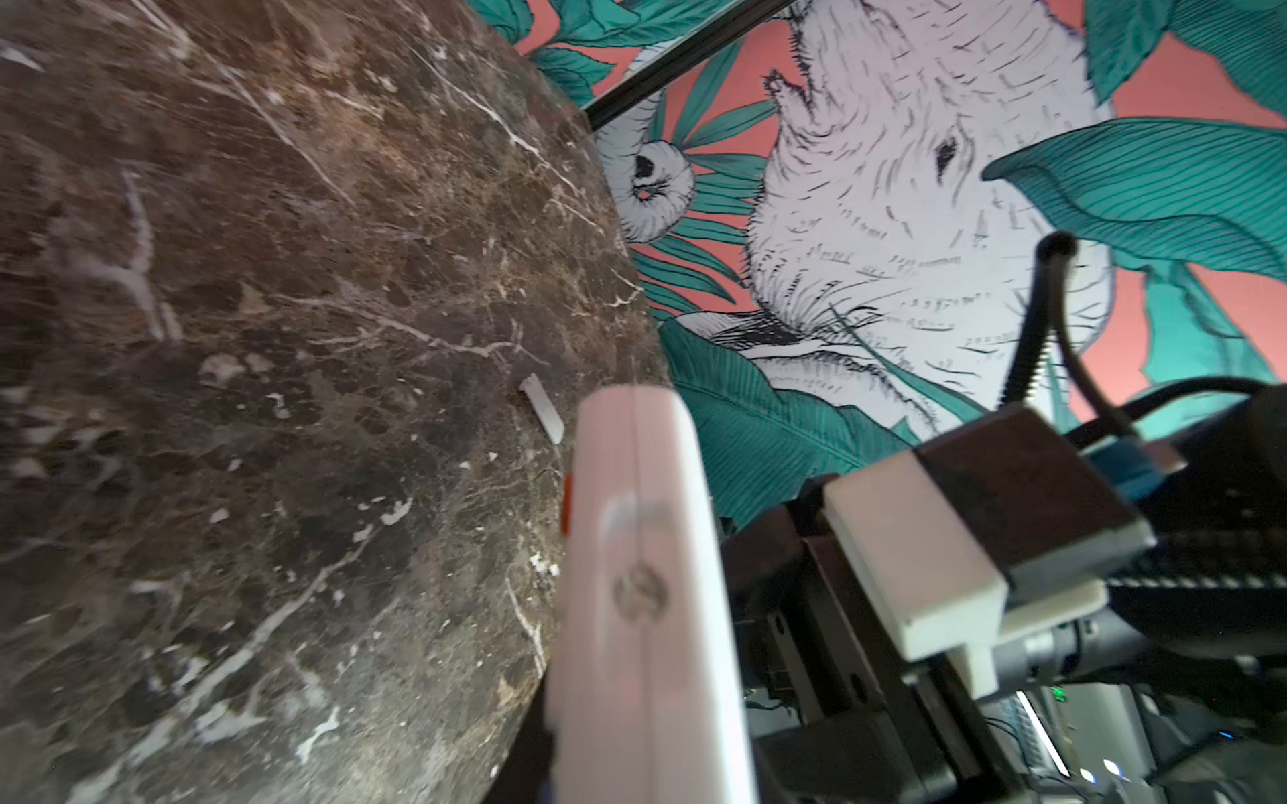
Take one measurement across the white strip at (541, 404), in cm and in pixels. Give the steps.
Real size ≈ 6.3 cm
Opposite edges: (525, 378), (562, 440)
Size in pixels = √((562 − 525)² + (440 − 378)²) = 72 px
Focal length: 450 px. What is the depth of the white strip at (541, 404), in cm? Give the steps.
Distance = focal length × real size ÷ size in pixels = 450 × 6.3 ÷ 72 = 39.4 cm
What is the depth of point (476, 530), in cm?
29.6
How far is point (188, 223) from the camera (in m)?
0.202
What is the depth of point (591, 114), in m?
0.812
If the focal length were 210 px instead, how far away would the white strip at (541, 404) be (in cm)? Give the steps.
Distance = focal length × real size ÷ size in pixels = 210 × 6.3 ÷ 72 = 18.4 cm
